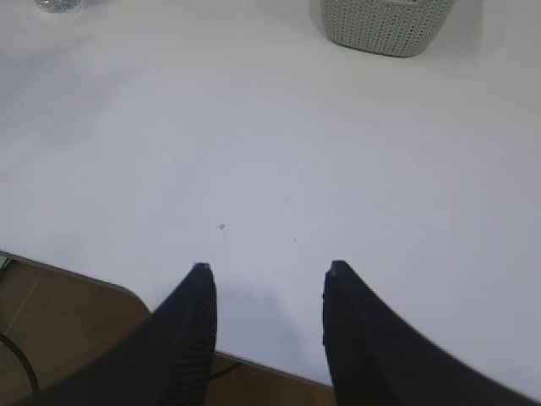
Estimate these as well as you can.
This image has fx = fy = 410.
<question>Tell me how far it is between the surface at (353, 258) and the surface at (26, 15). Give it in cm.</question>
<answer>49.2 centimeters</answer>
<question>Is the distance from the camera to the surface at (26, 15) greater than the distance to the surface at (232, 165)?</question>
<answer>yes</answer>
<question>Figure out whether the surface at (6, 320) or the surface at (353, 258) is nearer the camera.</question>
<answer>the surface at (353, 258)</answer>
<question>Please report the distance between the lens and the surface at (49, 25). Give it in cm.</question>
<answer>50.7 centimeters</answer>
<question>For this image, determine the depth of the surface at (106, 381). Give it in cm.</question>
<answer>6.5 centimeters</answer>
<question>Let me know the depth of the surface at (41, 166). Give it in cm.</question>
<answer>39.3 centimeters</answer>
